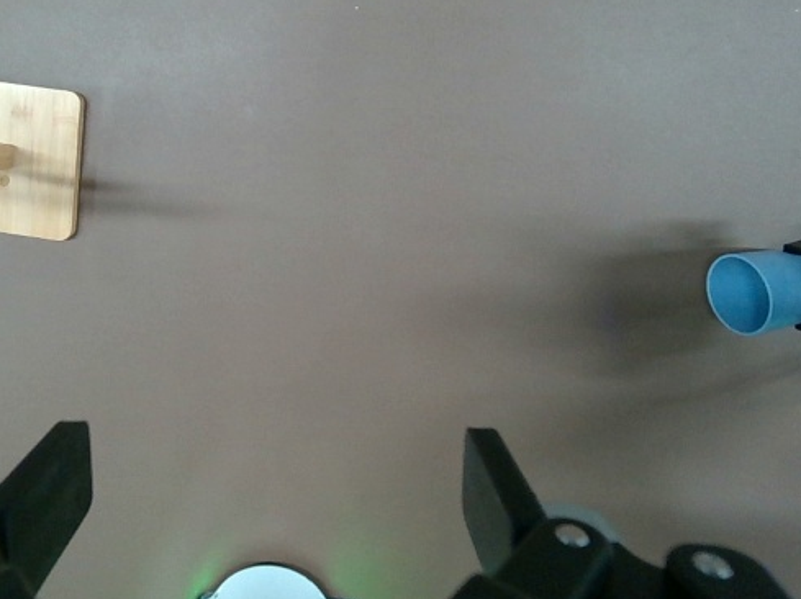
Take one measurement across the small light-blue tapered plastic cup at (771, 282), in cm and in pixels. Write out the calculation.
Physical size ≈ 7.4 cm
Opposite edges: (771, 251), (771, 329)
Size in pixels = 329 - 251 = 78 px
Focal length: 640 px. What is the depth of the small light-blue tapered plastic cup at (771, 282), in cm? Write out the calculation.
Depth = focal length * physical size / size in pixels = 640 * 7.4 / 78 = 60.7 cm
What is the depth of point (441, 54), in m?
0.643
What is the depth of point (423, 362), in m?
0.692
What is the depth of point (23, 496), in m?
0.118
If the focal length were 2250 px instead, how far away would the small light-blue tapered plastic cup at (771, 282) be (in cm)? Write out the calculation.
Depth = focal length * physical size / size in pixels = 2250 * 7.4 / 78 = 213.5 cm
